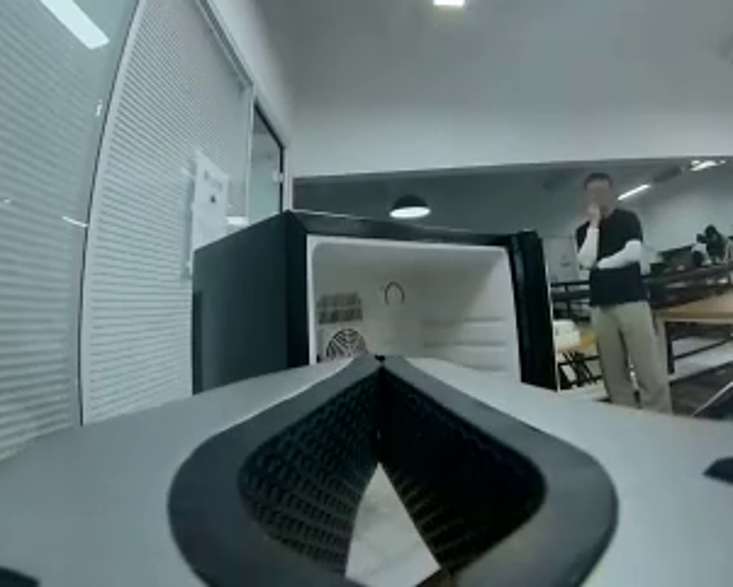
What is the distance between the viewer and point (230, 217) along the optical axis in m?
1.683

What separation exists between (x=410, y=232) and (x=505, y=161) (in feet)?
9.624

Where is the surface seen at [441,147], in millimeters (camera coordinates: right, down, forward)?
(657, -1231, 2951)

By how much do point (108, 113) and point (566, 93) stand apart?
360.4cm

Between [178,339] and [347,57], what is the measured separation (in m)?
2.850

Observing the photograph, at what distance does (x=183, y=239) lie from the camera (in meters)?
1.283

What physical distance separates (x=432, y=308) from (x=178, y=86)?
1222mm

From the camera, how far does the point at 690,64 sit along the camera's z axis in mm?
2756

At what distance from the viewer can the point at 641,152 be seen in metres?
2.892

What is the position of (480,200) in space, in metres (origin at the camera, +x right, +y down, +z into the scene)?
(1.275, -0.983, 3.895)

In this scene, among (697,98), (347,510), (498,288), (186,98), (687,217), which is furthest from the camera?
(687,217)

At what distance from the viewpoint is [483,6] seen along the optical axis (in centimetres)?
252.0

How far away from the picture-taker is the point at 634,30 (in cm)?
262.4

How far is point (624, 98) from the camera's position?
2.838 m

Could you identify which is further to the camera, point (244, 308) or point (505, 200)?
point (505, 200)

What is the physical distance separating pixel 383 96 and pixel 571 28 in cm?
206.0

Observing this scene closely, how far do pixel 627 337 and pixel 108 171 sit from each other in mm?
2720

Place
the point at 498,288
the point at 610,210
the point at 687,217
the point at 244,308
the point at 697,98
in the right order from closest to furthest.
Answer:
the point at 244,308 < the point at 498,288 < the point at 610,210 < the point at 697,98 < the point at 687,217

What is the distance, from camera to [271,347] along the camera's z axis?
0.360 meters

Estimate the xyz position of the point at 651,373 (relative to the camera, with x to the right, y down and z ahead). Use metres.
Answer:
(1.735, 0.600, 2.033)

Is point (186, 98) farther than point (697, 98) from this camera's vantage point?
No

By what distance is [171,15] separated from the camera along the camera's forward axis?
101.0cm
